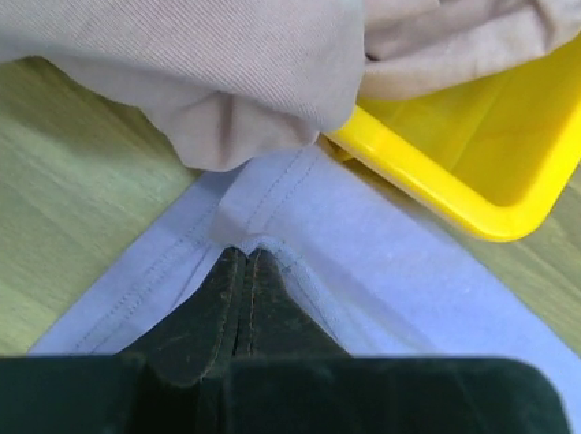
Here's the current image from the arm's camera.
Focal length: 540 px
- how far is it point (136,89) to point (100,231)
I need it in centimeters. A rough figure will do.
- 10 cm
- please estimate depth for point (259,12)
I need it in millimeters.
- 97 mm
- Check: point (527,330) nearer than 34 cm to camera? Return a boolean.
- true
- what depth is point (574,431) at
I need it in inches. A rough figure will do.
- 10 in
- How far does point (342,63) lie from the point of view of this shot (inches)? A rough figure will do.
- 5 in
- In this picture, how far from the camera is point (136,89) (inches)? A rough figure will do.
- 5 in
